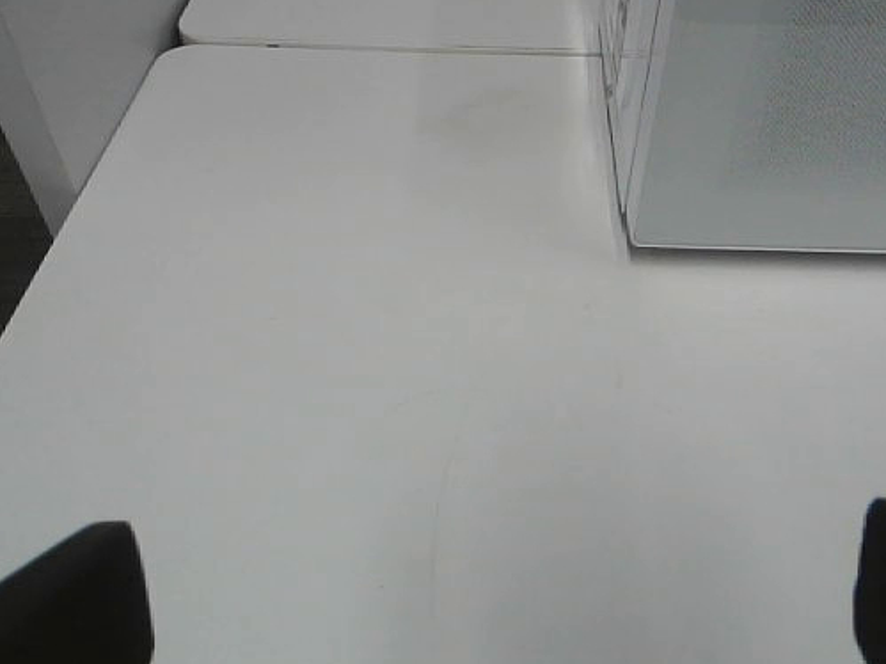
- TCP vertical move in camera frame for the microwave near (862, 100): up
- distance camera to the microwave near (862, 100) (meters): 0.45
